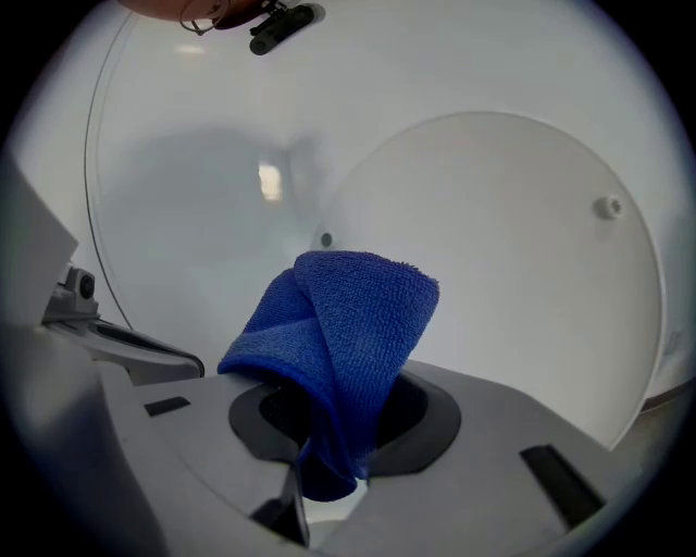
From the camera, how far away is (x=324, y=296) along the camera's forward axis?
0.286 ft

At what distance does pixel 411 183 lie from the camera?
0.390m

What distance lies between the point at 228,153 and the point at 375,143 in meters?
0.498

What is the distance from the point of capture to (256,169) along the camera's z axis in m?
0.509

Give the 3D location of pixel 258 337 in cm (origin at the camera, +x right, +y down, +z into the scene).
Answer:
(-5.0, 3.4, 7.9)

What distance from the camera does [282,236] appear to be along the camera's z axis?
620 millimetres

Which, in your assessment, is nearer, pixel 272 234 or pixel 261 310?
pixel 261 310

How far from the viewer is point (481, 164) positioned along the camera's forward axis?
27.4 cm

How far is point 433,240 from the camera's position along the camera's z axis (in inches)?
15.79

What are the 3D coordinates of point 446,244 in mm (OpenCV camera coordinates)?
(249, -79, 383)

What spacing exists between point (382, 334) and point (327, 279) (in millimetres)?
41

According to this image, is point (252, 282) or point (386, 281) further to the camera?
point (252, 282)

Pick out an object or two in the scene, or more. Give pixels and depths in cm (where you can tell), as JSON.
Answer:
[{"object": "lid", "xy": [511, 273]}, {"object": "blue cloth", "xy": [338, 349], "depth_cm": 7.2}]

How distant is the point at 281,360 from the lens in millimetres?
66

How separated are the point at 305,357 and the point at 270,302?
5.3 cm

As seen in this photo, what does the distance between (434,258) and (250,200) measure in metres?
0.634

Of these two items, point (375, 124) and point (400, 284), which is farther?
point (375, 124)

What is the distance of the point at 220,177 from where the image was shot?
0.410m
